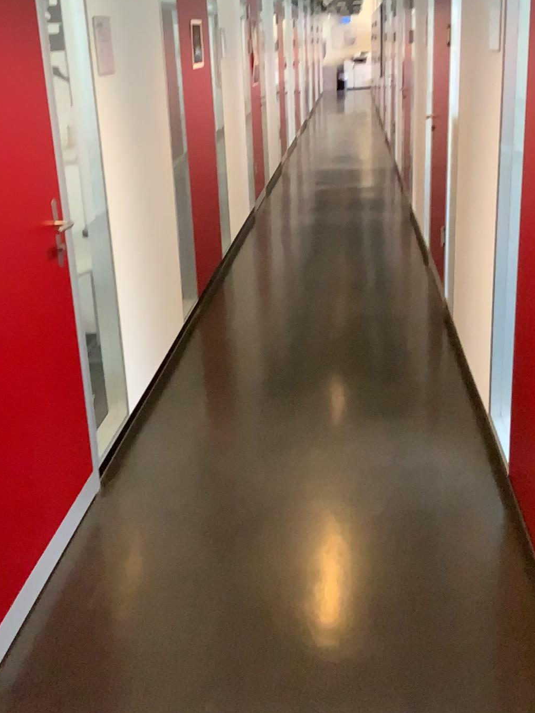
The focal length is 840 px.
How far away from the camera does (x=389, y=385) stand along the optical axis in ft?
13.4

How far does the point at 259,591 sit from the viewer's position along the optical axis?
8.51 ft

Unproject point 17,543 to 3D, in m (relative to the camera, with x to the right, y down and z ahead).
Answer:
(-0.73, 0.54, 2.46)

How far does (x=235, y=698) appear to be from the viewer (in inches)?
86.2

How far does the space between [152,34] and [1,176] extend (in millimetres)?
2118

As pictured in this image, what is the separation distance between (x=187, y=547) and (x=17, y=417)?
2.44 ft

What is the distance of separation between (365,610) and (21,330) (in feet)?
4.27

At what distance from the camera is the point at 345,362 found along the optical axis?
4.39 m

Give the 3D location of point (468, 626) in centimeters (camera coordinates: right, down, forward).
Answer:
(56, 75, 241)

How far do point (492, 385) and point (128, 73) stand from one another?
2.10m

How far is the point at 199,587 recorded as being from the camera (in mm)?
2624

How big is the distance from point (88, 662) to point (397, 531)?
109cm

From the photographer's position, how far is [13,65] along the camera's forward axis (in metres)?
2.39

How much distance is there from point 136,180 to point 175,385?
1.02 m

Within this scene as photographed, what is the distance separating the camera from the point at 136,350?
382 cm

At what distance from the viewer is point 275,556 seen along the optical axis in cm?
276

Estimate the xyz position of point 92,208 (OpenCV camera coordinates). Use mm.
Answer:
(-679, -578, 3221)

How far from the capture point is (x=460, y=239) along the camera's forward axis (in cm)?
369
